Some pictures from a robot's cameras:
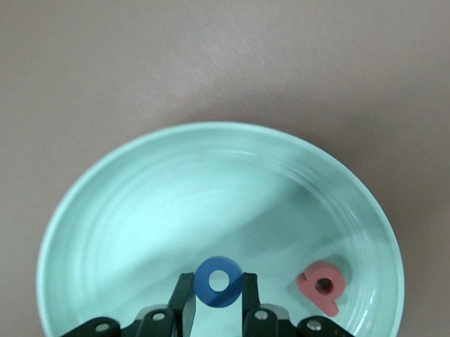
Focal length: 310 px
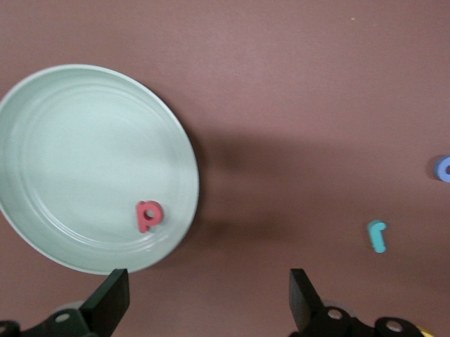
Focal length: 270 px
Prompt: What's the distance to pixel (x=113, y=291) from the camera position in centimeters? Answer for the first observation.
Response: about 19.2 centimetres

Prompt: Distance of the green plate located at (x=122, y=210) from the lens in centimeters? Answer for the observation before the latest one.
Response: about 18.1 centimetres

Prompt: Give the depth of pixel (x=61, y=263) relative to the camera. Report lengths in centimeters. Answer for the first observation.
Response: about 17.6 centimetres

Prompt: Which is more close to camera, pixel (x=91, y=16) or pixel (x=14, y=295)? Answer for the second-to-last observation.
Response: pixel (x=91, y=16)

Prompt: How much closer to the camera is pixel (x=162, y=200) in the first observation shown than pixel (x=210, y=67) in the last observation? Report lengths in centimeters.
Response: 6.3 centimetres

